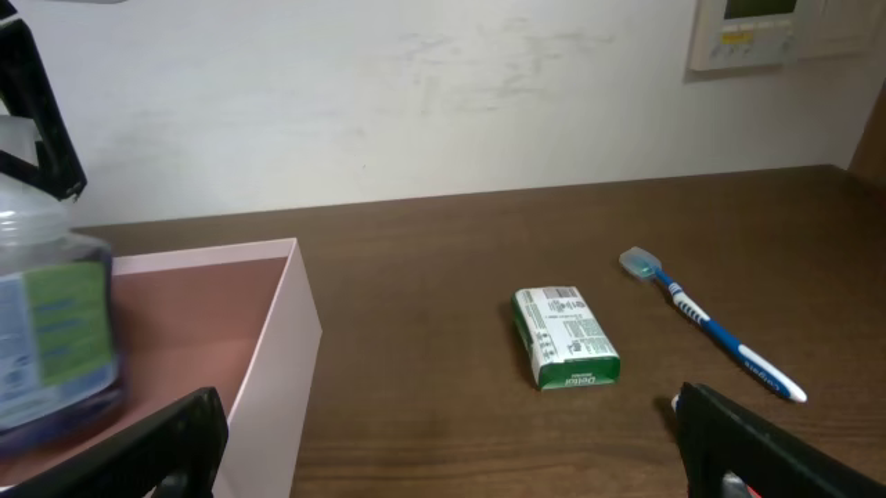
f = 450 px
Q: How far would my fingertips travel in a straight line to get to the toothbrush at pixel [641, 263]? [inches] Roughly is fine. Leave out the unit.
A: 15
Q: Robot, how far are your fingertips from the bottle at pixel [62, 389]? [inches] Roughly is fine. Leave out the unit.
A: 10
